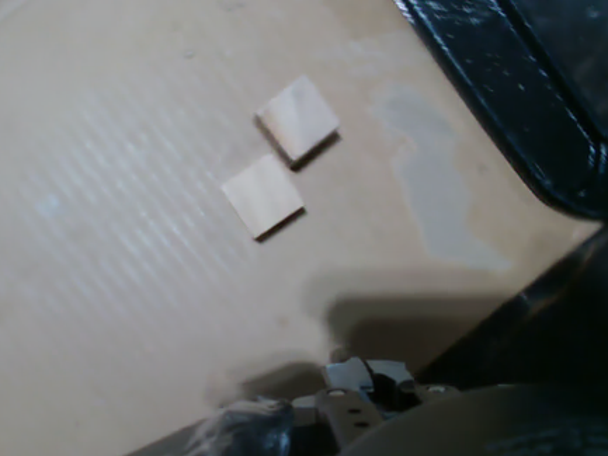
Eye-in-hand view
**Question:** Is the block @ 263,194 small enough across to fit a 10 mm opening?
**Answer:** no

